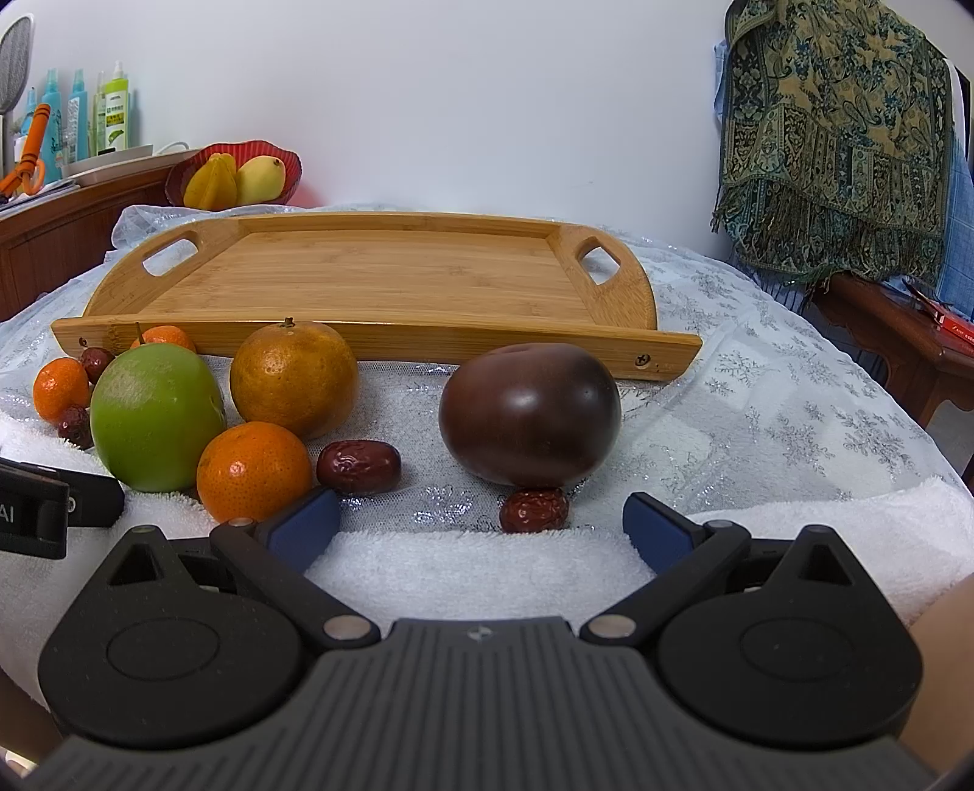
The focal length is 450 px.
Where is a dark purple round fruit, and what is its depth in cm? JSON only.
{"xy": [529, 413], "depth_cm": 13.9}
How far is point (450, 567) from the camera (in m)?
0.122
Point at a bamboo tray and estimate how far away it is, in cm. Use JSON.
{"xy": [377, 274], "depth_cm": 30.5}
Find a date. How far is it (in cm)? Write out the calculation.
Location: (534, 510)
Opposite edges: (500, 513), (568, 508)
Apparent size = sqrt((568 - 500)**2 + (513 - 508)**2) = 68 px
Actual size ~ 2.3 cm
Distance from the camera = focal length * actual size / apparent size = 450 * 2.3 / 68 = 15.2 cm
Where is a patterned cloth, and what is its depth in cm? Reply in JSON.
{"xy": [834, 140], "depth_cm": 51.2}
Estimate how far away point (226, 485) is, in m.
0.125
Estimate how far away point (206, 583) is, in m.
0.074
